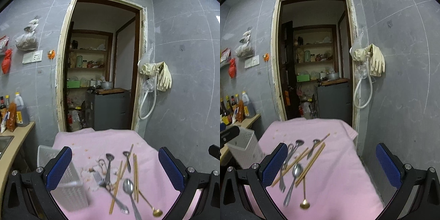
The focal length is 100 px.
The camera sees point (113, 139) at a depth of 54 cm.
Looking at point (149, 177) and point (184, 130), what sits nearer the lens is point (149, 177).
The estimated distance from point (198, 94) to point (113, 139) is 63 cm.
